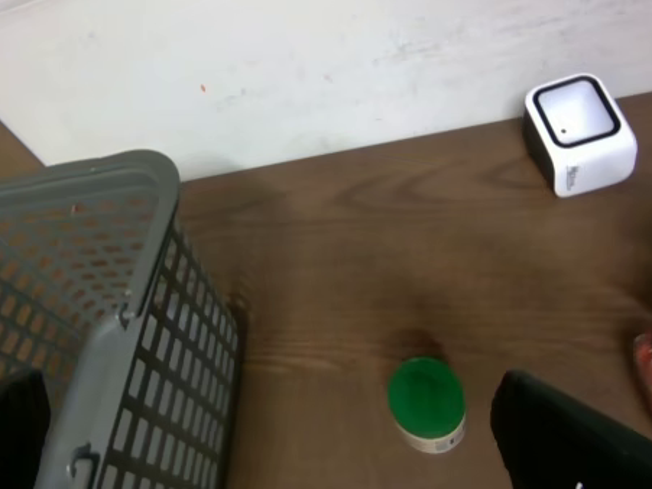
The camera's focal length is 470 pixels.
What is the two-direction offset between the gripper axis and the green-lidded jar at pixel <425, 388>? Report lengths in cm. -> To line the gripper up with the green-lidded jar at pixel <425, 388> in its own frame, it should move 14.2 centimeters right and 23.8 centimeters down.
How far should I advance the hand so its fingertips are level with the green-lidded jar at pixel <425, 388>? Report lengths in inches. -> The green-lidded jar at pixel <425, 388> is 9.5 inches ahead.
